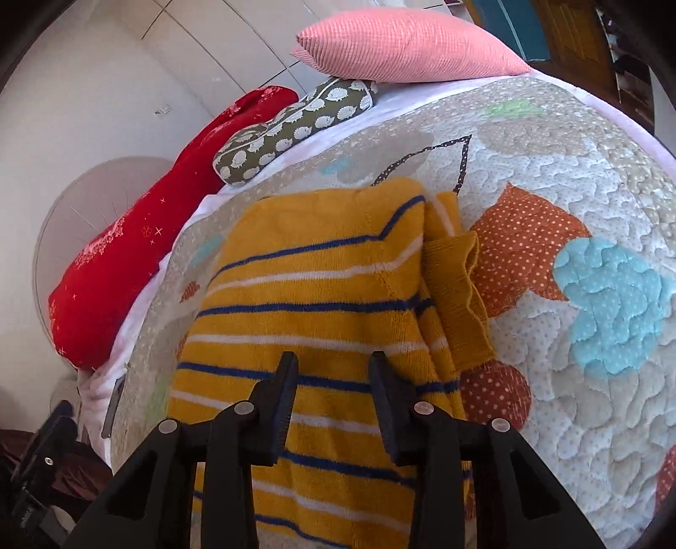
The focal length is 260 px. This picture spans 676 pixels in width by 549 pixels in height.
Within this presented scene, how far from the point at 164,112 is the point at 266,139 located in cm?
183.9

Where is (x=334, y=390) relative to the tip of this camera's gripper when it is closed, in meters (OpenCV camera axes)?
(0.000, 0.009, -0.014)

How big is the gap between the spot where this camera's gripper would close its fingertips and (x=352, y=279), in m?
0.043

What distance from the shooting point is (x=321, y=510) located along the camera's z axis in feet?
0.281

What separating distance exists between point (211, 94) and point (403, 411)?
8.278 feet

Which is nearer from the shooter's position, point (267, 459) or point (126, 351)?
point (267, 459)

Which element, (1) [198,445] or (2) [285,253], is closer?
(1) [198,445]

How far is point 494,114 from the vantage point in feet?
0.679

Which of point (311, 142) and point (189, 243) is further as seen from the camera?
point (189, 243)

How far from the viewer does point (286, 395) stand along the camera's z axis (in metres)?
0.090

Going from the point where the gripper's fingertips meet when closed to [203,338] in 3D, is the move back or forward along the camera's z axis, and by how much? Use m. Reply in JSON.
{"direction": "forward", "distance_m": 0.029}

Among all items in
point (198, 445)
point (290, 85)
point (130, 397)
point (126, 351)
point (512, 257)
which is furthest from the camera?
point (290, 85)

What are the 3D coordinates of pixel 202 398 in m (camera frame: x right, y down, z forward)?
(-0.080, 0.066, 0.136)

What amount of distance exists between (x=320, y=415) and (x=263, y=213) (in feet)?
0.631

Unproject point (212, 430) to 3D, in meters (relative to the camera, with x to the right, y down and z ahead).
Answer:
(-0.036, 0.042, 0.064)

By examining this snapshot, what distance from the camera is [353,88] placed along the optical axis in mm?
402

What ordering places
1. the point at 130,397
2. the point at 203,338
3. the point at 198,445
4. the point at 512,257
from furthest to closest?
the point at 130,397, the point at 203,338, the point at 512,257, the point at 198,445

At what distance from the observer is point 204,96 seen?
5.183 feet

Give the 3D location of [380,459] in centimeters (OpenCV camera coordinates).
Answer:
(2.0, 7.1, 9.2)

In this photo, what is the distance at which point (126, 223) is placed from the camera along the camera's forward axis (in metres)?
0.546

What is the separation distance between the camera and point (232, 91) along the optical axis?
1.560 m

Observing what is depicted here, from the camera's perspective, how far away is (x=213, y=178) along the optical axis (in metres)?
0.671

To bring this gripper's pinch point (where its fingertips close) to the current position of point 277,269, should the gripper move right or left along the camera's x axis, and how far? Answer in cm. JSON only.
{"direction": "left", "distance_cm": 3.6}

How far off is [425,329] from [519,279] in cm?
7.6

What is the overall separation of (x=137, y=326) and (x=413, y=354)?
662mm

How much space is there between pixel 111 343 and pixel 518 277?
935 millimetres

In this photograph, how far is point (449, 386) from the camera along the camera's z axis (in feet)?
0.311
